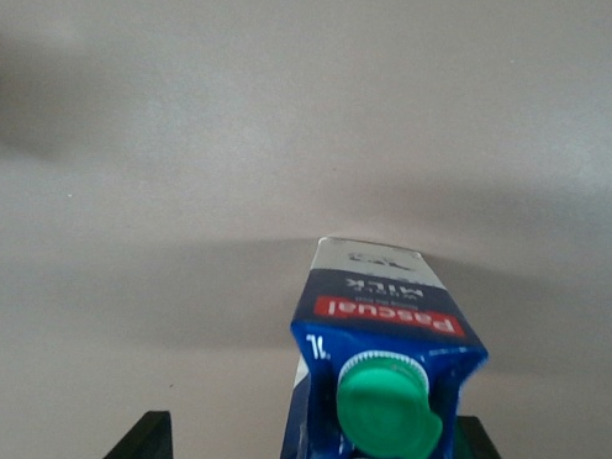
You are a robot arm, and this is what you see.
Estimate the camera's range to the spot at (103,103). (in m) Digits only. 0.350
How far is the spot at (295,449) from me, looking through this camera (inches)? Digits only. 6.8
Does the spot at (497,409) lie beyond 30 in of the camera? no
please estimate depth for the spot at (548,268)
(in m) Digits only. 0.341
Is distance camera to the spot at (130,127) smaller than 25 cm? no
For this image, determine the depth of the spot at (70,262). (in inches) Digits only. 14.5
